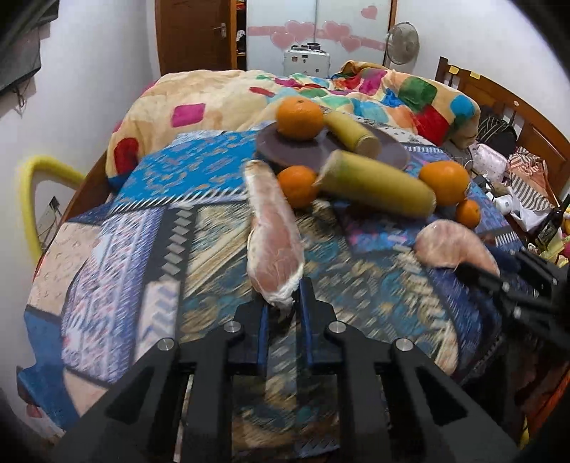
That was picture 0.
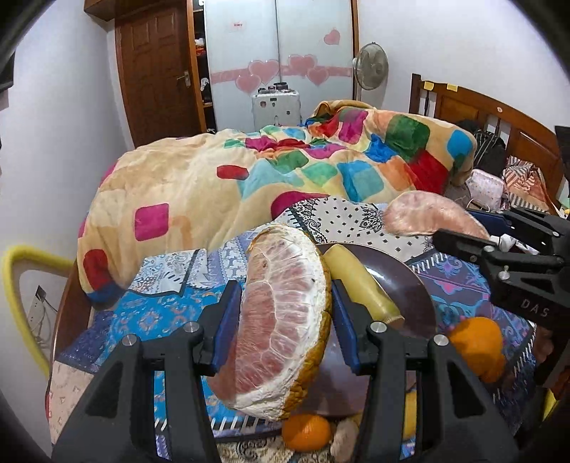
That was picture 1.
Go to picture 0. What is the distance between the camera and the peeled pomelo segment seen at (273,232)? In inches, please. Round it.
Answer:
5 inches
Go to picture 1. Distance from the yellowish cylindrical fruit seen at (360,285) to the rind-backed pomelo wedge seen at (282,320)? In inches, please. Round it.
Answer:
5 inches
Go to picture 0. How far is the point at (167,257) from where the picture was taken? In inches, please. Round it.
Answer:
6 inches
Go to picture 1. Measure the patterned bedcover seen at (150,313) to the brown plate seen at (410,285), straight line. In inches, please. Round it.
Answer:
12 inches
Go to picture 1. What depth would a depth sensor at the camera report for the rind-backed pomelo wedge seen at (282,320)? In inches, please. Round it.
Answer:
4 inches
